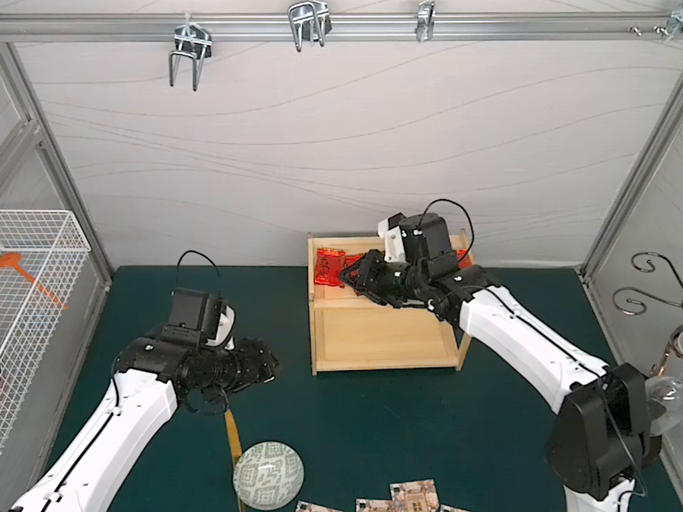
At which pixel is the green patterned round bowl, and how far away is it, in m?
(269, 474), 0.902 m
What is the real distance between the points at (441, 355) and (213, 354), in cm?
52.9
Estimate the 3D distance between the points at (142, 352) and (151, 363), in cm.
2.0
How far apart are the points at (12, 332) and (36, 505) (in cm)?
27.5
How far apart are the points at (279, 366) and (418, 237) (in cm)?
29.2
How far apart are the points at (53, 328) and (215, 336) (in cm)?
24.7
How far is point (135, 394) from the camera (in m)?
0.527
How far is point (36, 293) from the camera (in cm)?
67.6
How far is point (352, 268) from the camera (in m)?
0.852
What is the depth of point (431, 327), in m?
1.117
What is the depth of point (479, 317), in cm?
63.7
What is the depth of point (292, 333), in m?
0.938
